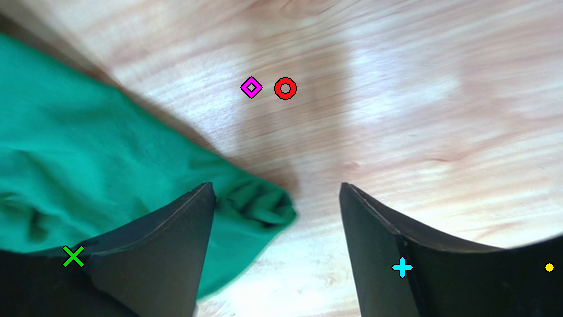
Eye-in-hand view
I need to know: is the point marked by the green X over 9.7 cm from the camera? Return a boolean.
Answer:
False
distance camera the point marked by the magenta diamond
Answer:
Roughly 16.8 cm.
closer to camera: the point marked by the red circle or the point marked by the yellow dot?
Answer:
The point marked by the yellow dot.
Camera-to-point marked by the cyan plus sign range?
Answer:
Roughly 7.4 cm.
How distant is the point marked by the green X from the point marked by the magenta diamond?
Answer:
Roughly 13.4 cm.
